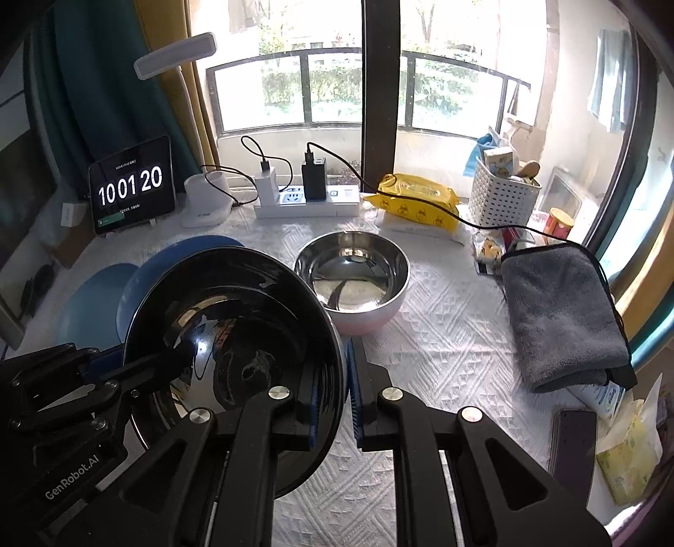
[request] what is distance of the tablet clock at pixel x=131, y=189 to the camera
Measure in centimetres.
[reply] 42.1 centimetres
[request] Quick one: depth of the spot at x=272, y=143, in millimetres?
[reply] 1787 millimetres
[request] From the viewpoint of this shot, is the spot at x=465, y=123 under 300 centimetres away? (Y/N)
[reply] Y
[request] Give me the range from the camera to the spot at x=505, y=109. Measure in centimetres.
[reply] 140.2 centimetres
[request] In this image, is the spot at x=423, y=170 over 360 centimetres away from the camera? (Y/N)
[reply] N
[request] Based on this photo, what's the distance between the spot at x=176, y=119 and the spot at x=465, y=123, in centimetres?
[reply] 198.9 centimetres
